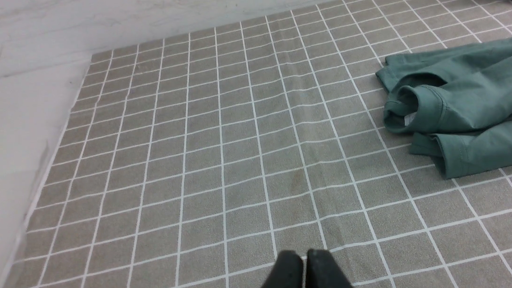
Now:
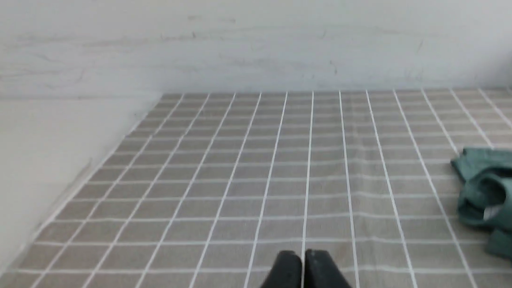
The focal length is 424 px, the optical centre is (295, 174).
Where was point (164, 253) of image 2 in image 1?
[147, 214]
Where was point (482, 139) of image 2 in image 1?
[401, 44]
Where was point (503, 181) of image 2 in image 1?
[415, 89]
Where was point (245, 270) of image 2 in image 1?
[220, 214]
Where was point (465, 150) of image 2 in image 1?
[387, 59]
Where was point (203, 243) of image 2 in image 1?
[179, 198]
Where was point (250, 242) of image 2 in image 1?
[219, 188]
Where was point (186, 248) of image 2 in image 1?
[165, 205]
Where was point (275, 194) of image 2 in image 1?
[229, 140]
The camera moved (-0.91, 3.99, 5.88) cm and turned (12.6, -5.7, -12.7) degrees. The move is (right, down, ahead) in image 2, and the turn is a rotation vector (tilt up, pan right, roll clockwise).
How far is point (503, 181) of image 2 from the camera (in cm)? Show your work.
In image 1: (415, 89)
Lens distortion: small
Without the rotation = (415, 89) rotated by (-12.6, 5.7, 12.7) degrees = (466, 215)
Parallax in x = 466 - 503 = -37 px
Pixels from centre = 466 - 295 = 171 px
Depth = (focal length × move right - pixels from centre × move ahead) / parallax = (424 × (-0.91) - 171 × 5.88) / (-37) = (-385.84 - 1005.48) / (-37) = -1391.32 / (-37) = 37.6 cm
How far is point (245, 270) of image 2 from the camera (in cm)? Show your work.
In image 1: (220, 214)
Lens distortion: small
Without the rotation = (220, 214) rotated by (-12.6, 5.7, 12.7) degrees = (243, 296)
Parallax in y = 296 - 270 = 26 px
Pixels from centre = 296 - 174 = 122 px
Depth = (focal length × move down - pixels from centre × move ahead) / parallax = (424 × 3.99 - 122 × 5.88) / 26 = (1691.76 - 717.36) / 26 = 974.4 / 26 = 37.5 cm
